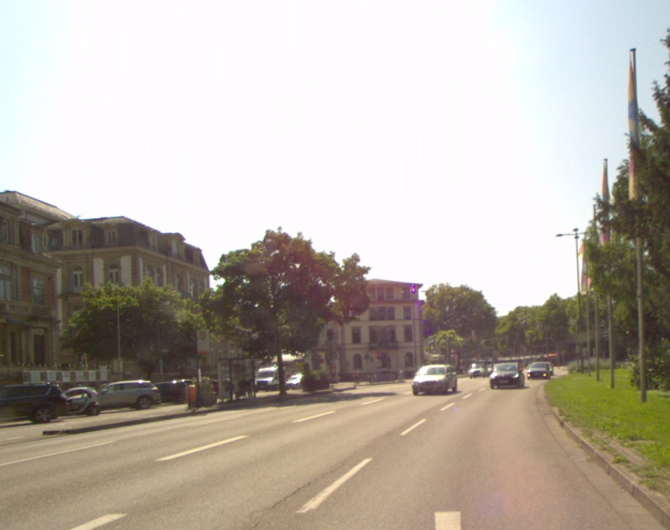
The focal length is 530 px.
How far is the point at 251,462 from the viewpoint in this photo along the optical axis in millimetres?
9414

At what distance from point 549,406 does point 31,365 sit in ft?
113

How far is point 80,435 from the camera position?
17177mm

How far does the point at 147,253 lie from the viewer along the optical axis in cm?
6291

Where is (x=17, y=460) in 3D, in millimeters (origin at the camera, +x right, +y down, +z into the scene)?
(-6669, 4318, 12545)

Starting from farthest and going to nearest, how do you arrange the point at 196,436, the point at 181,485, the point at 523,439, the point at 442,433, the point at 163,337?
the point at 163,337
the point at 196,436
the point at 442,433
the point at 523,439
the point at 181,485

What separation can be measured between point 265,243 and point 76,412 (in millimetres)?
13466

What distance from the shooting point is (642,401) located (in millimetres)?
13579

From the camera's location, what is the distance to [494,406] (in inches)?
701

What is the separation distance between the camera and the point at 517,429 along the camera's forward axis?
1164cm

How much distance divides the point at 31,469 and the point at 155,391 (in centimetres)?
2200

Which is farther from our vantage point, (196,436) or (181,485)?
(196,436)

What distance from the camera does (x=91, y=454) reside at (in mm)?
12238

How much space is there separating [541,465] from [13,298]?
4180 centimetres

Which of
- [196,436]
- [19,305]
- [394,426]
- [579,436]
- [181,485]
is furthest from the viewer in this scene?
[19,305]

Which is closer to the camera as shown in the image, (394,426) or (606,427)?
(606,427)

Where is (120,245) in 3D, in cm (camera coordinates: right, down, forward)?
(-2155, -127, 6344)

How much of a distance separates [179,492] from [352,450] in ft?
11.6

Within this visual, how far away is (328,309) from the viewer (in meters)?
35.5

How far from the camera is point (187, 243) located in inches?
2850

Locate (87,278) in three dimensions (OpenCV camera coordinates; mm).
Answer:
(-24541, 2096, 62355)

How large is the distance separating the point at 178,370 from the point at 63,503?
53.1 meters

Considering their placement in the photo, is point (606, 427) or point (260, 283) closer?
point (606, 427)
